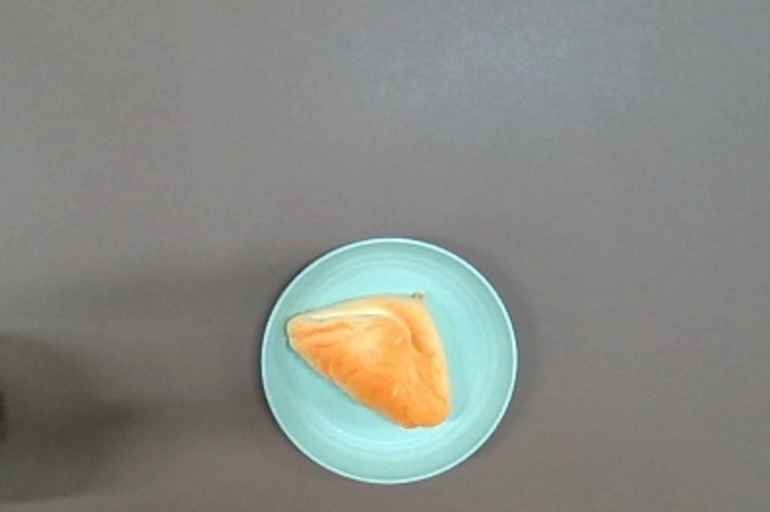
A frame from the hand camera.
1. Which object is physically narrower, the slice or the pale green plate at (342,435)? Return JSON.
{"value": "slice"}
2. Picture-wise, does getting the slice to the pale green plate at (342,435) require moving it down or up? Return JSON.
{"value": "down"}
